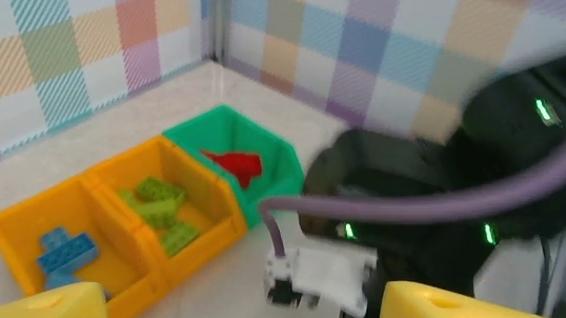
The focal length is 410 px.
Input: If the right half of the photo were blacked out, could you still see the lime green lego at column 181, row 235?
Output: yes
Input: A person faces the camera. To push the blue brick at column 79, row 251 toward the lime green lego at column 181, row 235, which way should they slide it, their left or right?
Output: left
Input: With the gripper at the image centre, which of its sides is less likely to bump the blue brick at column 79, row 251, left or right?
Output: right
